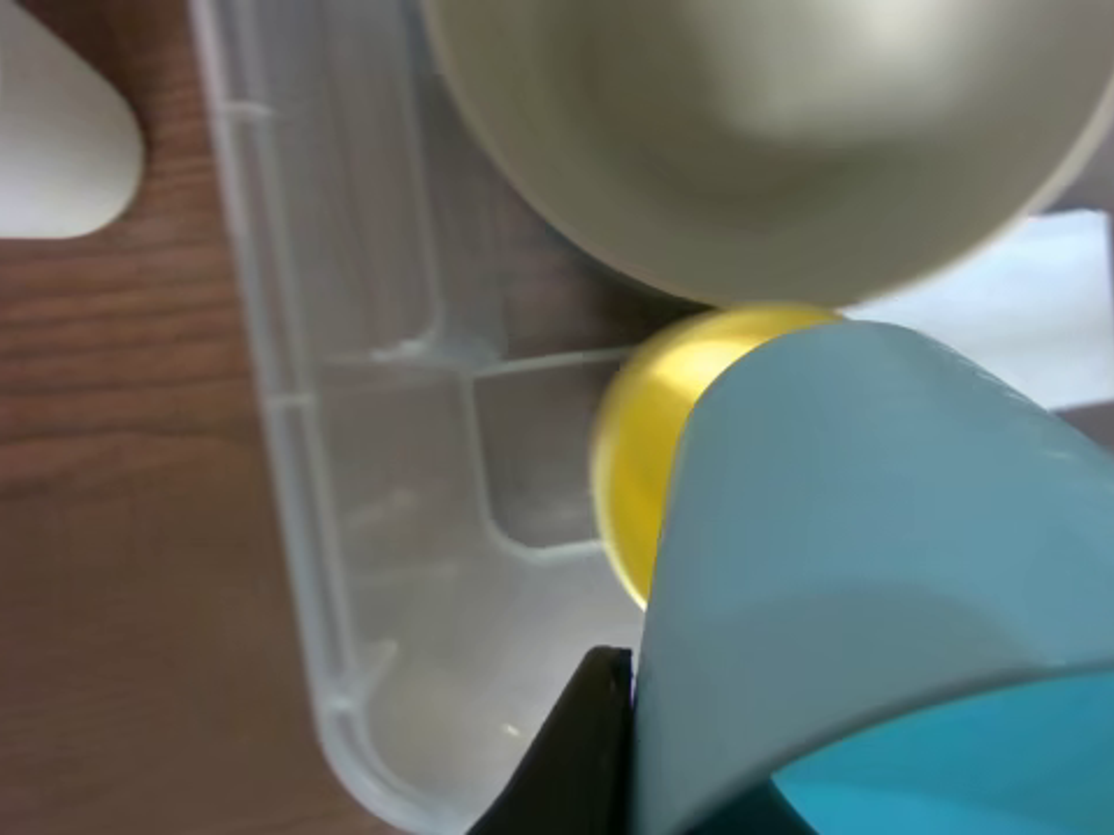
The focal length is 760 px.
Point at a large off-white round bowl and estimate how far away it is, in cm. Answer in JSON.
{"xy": [776, 149], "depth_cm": 24.3}
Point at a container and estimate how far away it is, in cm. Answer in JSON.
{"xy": [446, 335], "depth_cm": 26.5}
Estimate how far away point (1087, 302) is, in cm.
27.4
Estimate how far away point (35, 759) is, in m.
0.27
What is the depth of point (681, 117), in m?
0.24
